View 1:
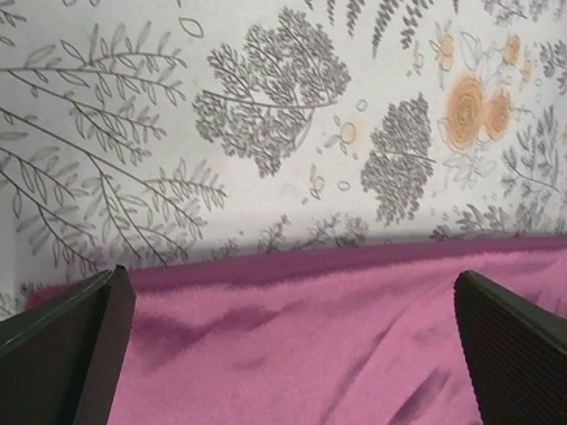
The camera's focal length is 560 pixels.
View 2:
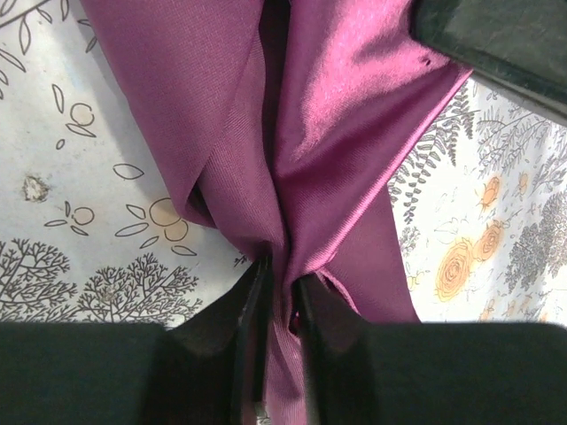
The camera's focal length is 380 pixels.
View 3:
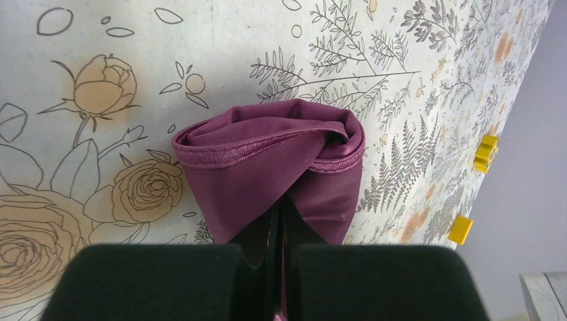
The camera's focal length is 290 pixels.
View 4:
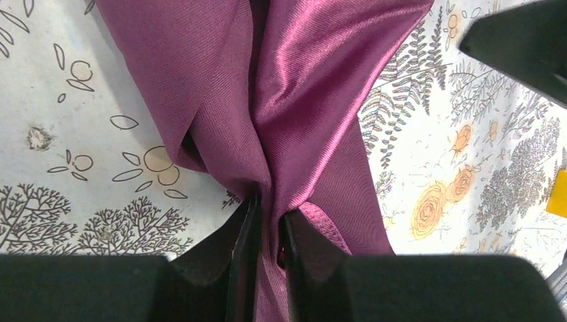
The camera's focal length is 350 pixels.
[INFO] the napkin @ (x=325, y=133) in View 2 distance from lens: 12.5 centimetres
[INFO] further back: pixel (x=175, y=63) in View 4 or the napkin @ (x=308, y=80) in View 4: The napkin @ (x=308, y=80) in View 4
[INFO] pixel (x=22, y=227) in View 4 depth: 10.3 centimetres
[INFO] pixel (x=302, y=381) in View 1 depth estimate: 24.1 centimetres
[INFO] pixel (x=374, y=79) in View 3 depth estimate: 18.9 centimetres
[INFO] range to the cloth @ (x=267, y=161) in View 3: 11.2 centimetres
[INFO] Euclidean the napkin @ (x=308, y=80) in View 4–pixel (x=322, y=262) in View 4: 6.7 centimetres
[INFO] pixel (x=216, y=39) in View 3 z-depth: 10.6 centimetres
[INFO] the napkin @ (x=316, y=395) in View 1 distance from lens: 25.1 centimetres
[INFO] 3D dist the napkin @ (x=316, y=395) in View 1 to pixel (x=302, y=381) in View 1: 1.5 centimetres
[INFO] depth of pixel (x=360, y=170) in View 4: 16.8 centimetres
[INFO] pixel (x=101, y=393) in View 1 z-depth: 12.8 centimetres
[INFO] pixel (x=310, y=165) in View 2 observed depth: 12.8 centimetres
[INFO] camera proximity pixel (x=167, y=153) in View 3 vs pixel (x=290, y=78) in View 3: Pixel (x=167, y=153) in View 3
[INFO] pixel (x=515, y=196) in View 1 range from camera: 37.3 centimetres
